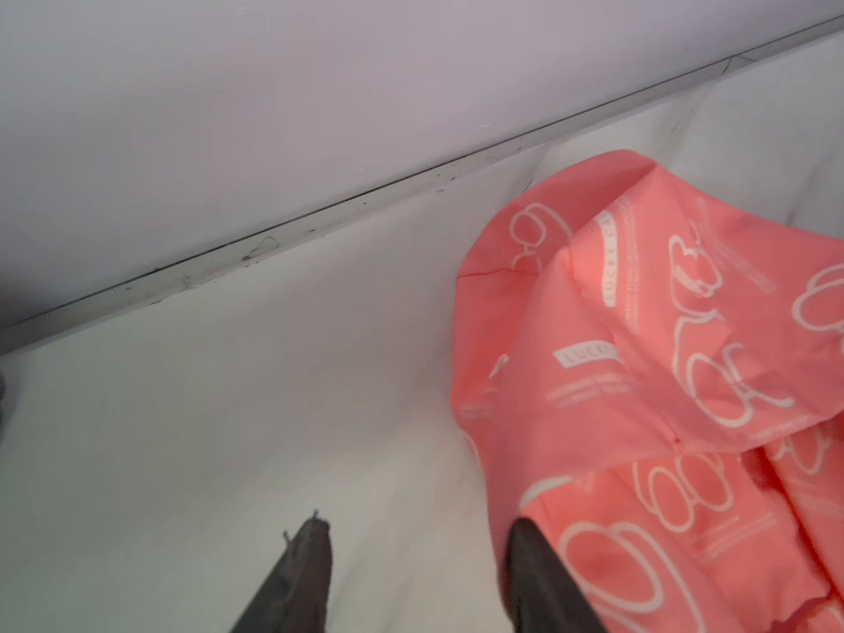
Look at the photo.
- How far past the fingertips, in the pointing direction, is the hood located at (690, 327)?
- 89 millimeters
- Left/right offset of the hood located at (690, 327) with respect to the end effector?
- 105 millimeters to the right
